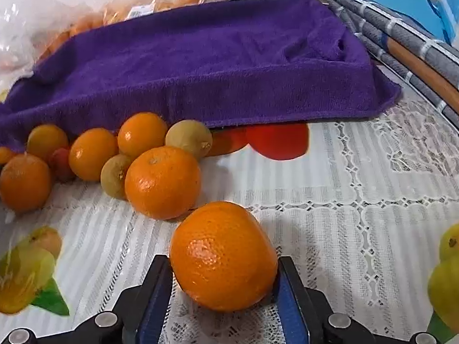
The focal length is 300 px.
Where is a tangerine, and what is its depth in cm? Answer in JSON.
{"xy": [221, 252], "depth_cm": 10.0}
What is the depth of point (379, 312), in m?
0.105
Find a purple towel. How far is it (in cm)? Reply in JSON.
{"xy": [188, 54], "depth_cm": 28.5}
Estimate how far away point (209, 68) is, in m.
0.253
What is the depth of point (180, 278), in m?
0.105
